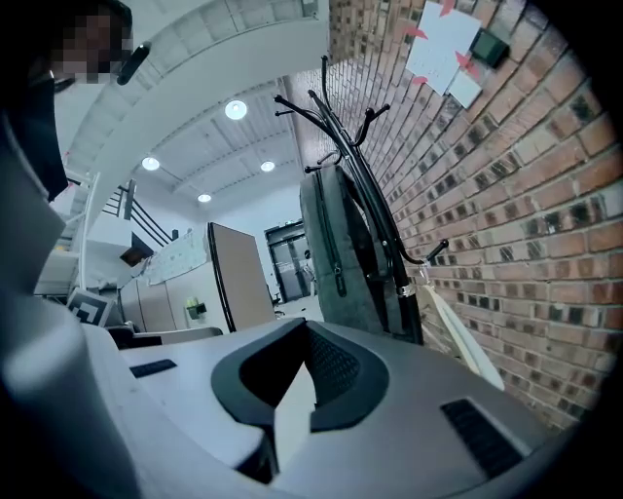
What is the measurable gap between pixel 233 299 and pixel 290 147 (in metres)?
5.808

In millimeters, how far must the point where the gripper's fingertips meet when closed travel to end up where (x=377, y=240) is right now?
268

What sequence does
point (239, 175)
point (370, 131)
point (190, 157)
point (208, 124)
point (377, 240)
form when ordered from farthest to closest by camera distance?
point (239, 175) > point (190, 157) > point (208, 124) > point (370, 131) > point (377, 240)

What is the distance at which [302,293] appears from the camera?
5.623 meters

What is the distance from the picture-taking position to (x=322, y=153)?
198.7 cm

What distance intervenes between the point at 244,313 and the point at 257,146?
5483 millimetres

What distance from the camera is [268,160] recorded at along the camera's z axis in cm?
538.2

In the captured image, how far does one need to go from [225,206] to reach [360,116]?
6.709 meters

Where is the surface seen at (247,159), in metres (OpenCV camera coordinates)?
(-2.317, -3.359, 4.974)

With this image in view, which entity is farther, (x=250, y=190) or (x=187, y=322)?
(x=250, y=190)

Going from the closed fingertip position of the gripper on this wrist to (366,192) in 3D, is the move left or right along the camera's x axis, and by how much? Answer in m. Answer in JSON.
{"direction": "right", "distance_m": 0.151}

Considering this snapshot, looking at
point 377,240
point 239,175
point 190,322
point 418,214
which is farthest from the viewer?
point 239,175

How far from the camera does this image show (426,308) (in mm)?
300

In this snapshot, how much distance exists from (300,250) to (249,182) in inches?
149.97

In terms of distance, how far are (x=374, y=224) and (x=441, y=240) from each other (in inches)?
19.25

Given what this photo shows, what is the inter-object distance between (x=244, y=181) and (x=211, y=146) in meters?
2.271

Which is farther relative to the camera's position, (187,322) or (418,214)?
(187,322)

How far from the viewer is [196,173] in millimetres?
4551

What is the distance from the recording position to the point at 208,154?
13.408ft

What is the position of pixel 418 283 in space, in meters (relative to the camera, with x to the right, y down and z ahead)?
(0.691, 0.230, 0.783)

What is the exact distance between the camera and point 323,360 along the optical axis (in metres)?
0.083

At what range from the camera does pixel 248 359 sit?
56 mm

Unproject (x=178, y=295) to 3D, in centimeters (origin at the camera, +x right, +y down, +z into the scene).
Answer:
(-141.9, 54.3, 126.4)

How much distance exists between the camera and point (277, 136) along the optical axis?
14.596ft

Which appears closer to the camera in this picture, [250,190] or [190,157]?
[190,157]

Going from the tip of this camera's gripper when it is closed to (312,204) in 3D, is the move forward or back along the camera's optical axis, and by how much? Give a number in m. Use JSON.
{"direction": "forward", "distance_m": 0.172}

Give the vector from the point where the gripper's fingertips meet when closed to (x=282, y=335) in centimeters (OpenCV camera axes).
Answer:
(-0.9, 0.3, -2.3)
